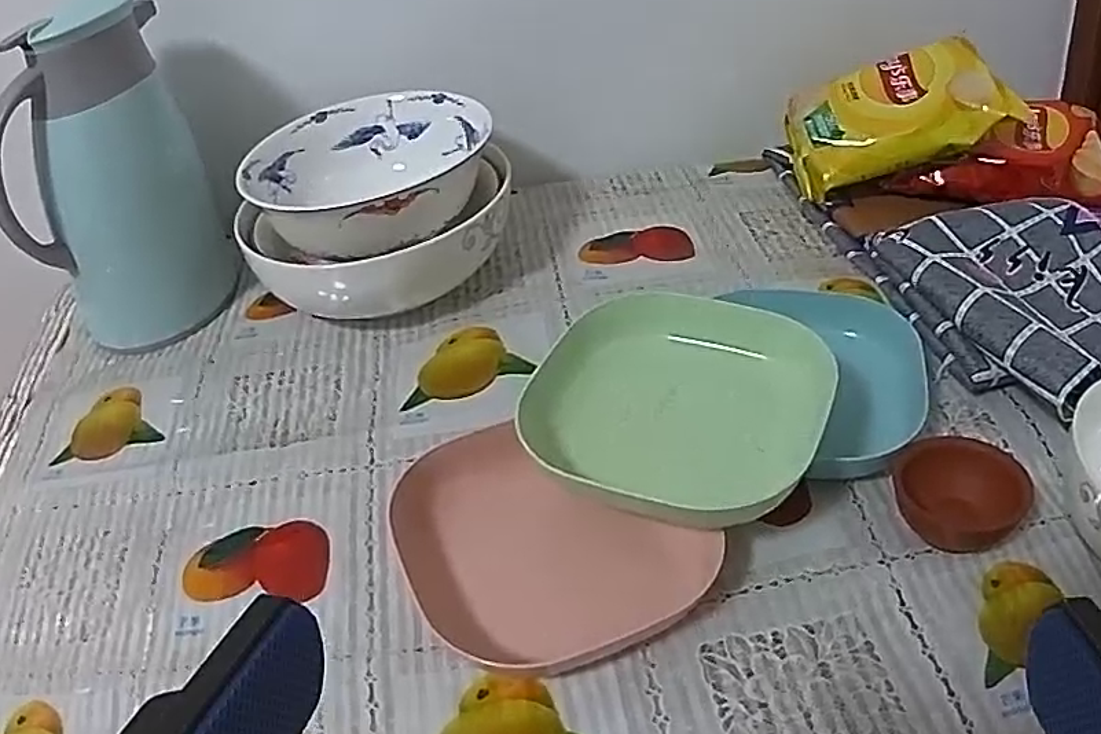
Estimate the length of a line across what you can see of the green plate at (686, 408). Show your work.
Physical size ≈ 14.4 cm
Edge pixels: (541, 364), (816, 446)
Size in pixels = √((816 − 541)² + (446 − 364)²) = 287 px
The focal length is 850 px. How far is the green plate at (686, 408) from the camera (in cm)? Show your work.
Depth = focal length × physical size / size in pixels = 850 × 14.4 / 287 = 42.6 cm
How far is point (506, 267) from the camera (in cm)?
58.6
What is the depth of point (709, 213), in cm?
64.5
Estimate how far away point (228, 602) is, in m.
0.364
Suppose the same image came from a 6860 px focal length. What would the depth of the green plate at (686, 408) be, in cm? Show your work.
Depth = focal length × physical size / size in pixels = 6860 × 14.4 / 287 = 344.2 cm
